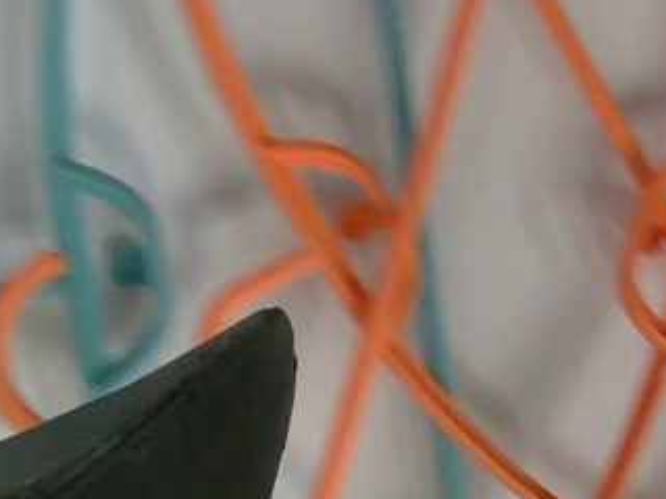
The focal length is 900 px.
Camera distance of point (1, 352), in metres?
0.253 metres
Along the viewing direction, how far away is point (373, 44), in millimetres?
267 millimetres
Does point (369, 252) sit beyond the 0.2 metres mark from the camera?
Yep
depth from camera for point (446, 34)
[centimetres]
26.6 centimetres
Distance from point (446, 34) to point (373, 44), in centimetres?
2.2 centimetres
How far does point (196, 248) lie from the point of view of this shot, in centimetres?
27.5 centimetres
